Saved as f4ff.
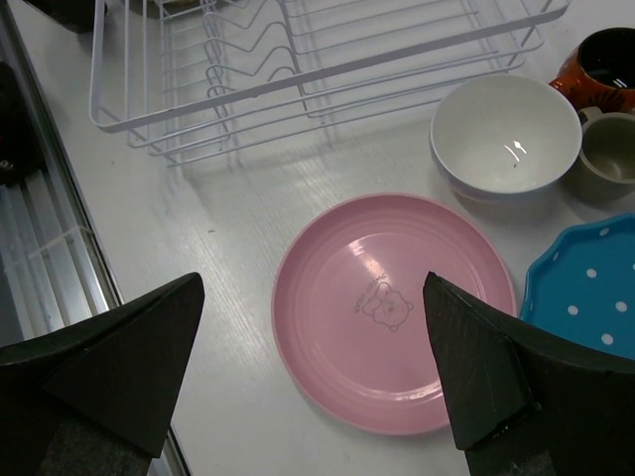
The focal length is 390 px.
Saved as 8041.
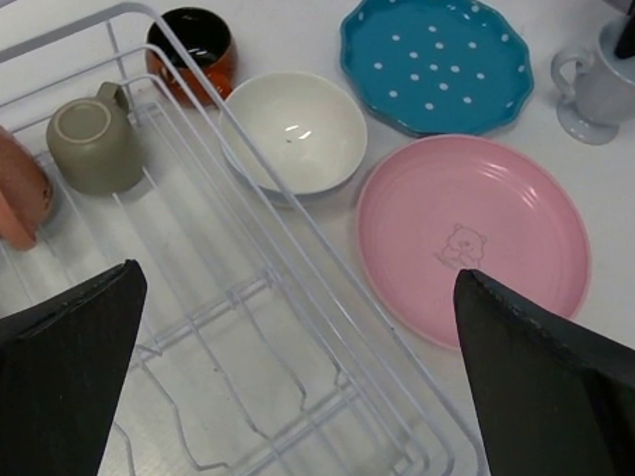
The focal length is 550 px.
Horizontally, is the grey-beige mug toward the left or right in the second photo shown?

Left.

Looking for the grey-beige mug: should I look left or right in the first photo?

Right.

